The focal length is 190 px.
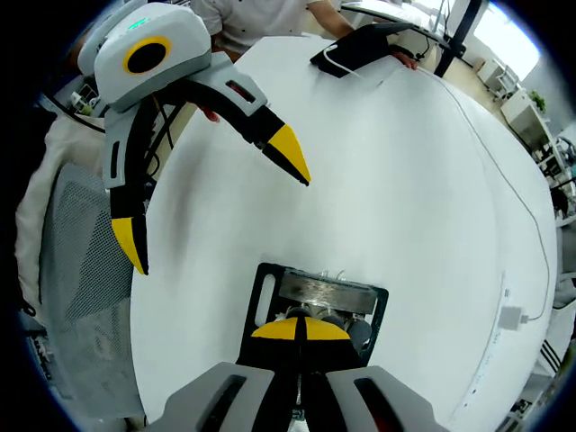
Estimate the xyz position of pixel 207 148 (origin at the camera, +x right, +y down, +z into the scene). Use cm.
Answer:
(-11.8, -10.5, 21.9)

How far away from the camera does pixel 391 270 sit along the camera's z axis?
181 millimetres

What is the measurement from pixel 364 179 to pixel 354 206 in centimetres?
3.6

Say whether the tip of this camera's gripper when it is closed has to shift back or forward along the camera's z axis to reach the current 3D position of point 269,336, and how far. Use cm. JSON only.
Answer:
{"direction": "back", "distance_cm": 4.5}

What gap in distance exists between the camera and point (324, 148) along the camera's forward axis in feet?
0.69

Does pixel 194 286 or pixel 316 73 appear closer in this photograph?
pixel 194 286

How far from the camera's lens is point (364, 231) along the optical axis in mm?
190

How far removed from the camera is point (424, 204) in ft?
0.64

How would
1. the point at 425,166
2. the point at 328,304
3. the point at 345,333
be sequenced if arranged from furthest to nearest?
the point at 425,166 > the point at 328,304 > the point at 345,333

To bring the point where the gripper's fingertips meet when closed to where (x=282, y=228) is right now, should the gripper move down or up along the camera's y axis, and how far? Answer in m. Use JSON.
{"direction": "up", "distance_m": 0.062}

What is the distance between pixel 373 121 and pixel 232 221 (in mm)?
226

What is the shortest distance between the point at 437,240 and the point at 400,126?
168 millimetres

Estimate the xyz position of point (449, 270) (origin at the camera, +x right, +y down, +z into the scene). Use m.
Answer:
(0.190, 0.053, 0.177)

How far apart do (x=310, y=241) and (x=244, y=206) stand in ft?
0.26

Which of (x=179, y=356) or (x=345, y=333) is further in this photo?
(x=179, y=356)

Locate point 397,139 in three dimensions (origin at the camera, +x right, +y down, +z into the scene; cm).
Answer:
(13.7, -12.0, 21.3)

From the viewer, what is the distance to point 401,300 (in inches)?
6.84

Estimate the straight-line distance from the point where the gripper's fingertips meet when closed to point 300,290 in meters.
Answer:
0.02

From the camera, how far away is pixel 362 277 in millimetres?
181

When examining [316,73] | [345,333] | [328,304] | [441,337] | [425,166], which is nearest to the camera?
[345,333]

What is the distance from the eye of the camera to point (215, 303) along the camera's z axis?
180mm

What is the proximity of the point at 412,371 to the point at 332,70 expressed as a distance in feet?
1.51

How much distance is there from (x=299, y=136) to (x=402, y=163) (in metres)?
0.14

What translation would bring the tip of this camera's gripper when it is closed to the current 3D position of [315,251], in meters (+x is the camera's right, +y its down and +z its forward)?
(0.015, -0.038, 0.063)

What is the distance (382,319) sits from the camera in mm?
166

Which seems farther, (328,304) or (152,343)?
(152,343)

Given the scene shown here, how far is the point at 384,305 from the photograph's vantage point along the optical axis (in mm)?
169
